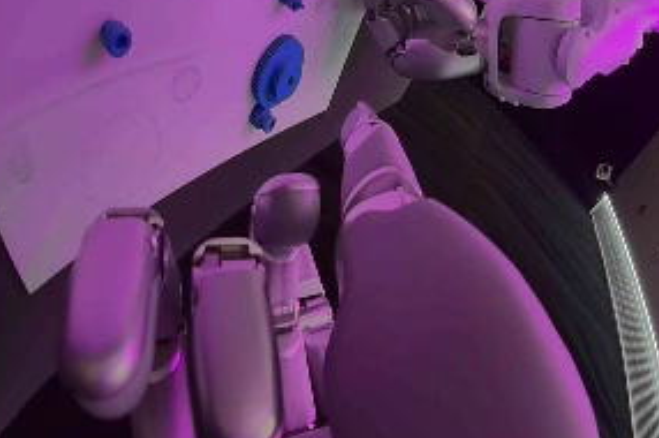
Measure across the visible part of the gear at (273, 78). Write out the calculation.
Real span ~ 7.6 cm
Endpoints: (249, 120), (297, 41)
Span in pixels = sqrt((297 - 249)**2 + (120 - 41)**2) = 92 px
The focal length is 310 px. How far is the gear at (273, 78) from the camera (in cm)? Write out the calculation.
Distance = focal length * real span / span in pixels = 310 * 7.6 / 92 = 25.6 cm
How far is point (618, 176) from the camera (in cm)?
250.7
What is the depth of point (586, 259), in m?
1.94
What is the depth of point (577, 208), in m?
2.38
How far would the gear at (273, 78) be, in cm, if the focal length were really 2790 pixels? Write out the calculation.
Distance = focal length * real span / span in pixels = 2790 * 7.6 / 92 = 230.5 cm
